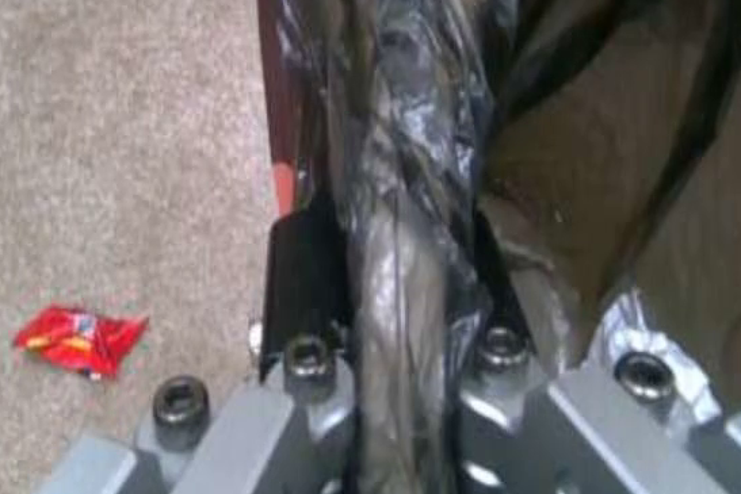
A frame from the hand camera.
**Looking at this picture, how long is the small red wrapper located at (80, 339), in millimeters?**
Estimated 71 millimeters.

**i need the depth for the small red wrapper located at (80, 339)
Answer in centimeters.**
Maybe 43.3 centimeters.

